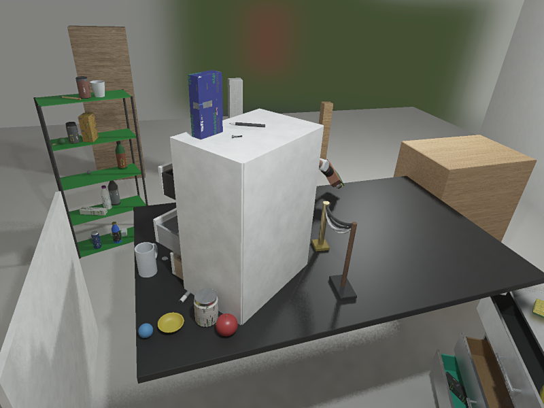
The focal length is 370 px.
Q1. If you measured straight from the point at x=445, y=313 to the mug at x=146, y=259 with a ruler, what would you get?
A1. Approx. 1.9m

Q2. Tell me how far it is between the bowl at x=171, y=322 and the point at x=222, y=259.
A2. Approx. 0.3m

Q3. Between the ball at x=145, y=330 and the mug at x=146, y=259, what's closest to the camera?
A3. The ball

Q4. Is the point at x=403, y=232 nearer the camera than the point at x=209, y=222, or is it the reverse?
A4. The point at x=209, y=222

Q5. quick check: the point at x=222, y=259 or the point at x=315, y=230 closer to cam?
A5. The point at x=222, y=259

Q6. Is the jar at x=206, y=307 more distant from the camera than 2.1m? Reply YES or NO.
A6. NO

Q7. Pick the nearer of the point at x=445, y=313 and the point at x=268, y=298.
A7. The point at x=268, y=298

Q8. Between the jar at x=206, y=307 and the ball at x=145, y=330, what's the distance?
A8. Approx. 0.2m

